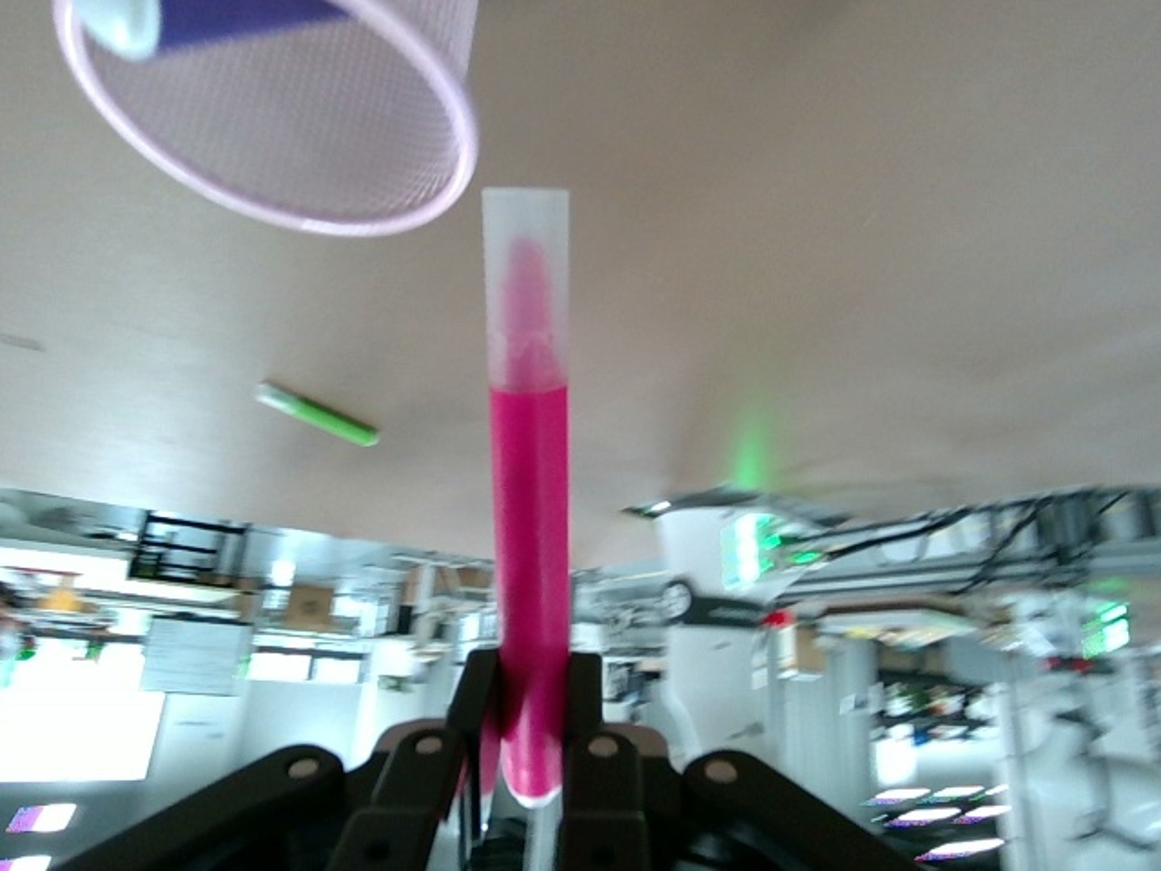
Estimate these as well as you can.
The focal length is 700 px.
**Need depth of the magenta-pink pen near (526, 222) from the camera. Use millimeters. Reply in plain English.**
The estimated depth of the magenta-pink pen near (526, 222) from the camera is 114 mm.

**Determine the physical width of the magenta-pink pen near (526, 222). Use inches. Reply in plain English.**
The true width of the magenta-pink pen near (526, 222) is 0.5 in.

